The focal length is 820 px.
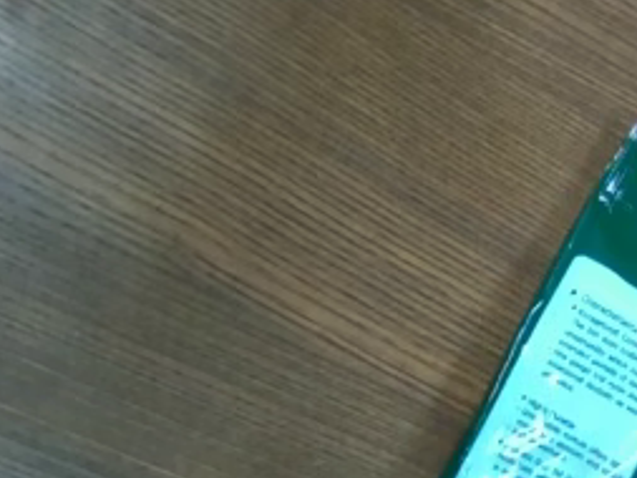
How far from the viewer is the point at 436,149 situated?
0.821 ft

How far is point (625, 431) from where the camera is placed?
0.785 feet

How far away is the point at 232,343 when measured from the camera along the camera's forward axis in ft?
0.804

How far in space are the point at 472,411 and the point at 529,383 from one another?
0.070ft

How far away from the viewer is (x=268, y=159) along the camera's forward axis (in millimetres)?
246

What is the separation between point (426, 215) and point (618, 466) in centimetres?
9.8

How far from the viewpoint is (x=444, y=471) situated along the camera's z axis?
25.0 cm

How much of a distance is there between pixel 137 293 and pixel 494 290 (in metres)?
0.107

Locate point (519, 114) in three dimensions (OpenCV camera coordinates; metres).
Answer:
(0.062, -0.038, 0.252)

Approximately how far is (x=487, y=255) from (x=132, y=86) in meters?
0.115

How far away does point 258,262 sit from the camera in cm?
24.6

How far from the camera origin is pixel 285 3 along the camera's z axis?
247 mm

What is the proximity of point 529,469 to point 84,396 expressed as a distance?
135 mm

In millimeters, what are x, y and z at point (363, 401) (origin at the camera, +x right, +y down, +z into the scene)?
(14, 50, 248)

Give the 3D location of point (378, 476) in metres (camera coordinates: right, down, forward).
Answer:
(0.019, 0.074, 0.248)

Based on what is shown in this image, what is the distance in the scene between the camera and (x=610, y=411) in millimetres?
239

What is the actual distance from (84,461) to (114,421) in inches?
0.58

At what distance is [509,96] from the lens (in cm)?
25.2
